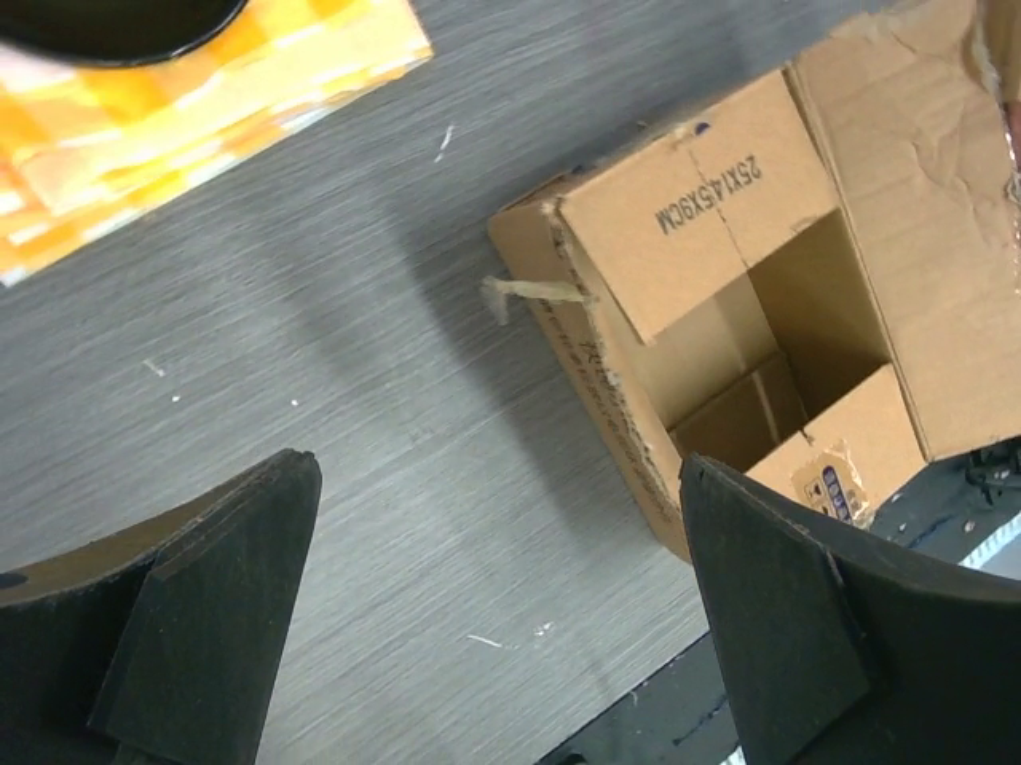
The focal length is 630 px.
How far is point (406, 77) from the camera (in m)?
0.33
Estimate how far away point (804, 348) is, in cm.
41.2
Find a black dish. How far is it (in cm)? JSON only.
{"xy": [90, 32], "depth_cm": 25.5}
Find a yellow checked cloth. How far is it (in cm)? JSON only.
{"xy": [101, 144], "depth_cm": 26.2}
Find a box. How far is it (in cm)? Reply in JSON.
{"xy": [689, 271], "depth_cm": 28.9}
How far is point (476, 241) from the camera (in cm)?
35.0
